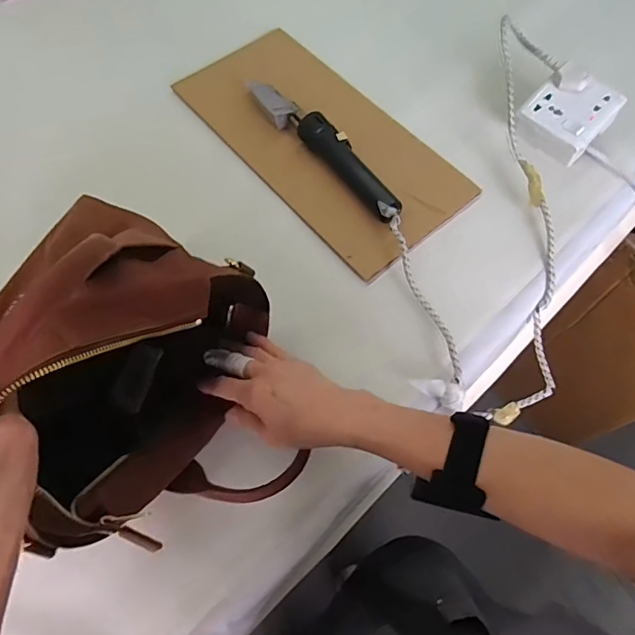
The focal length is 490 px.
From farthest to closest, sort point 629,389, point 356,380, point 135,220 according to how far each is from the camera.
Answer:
point 629,389 > point 356,380 > point 135,220

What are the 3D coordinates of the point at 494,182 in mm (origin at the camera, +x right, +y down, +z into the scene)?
(217, -166, 604)

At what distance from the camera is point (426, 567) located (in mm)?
482

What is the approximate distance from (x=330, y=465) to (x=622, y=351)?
26.21 inches

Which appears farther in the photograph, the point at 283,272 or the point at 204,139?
the point at 204,139

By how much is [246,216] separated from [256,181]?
0.167 ft

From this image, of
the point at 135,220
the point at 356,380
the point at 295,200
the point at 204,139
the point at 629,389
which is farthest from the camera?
the point at 629,389

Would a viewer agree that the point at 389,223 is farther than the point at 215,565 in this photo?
Yes

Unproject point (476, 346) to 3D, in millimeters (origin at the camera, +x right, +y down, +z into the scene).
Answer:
(177, 32, 549)

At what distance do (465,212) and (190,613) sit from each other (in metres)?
0.49

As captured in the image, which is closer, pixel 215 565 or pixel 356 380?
pixel 215 565

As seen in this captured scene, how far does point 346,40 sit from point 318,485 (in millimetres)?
747

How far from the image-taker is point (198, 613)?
1.333ft

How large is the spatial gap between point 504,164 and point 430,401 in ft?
1.05

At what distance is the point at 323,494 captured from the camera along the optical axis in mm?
449

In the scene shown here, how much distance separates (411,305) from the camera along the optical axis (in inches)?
20.46

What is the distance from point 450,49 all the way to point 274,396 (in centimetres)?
61.9

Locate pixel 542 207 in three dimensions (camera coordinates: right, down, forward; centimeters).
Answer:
(25.4, -12.4, 55.7)

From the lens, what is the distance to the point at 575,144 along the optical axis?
576 millimetres

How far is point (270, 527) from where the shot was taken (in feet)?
1.44

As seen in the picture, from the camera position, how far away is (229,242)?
0.56m

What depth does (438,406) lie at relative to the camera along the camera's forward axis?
48.0cm

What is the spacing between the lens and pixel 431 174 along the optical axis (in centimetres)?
59.6
